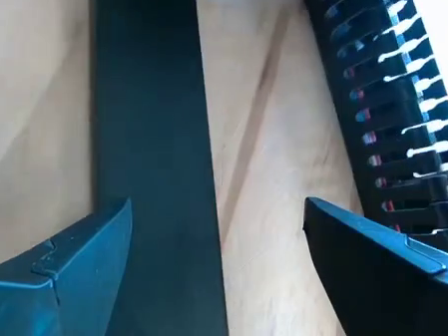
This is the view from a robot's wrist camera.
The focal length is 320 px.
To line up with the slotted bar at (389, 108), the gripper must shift right.
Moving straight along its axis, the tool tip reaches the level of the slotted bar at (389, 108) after 9 cm.
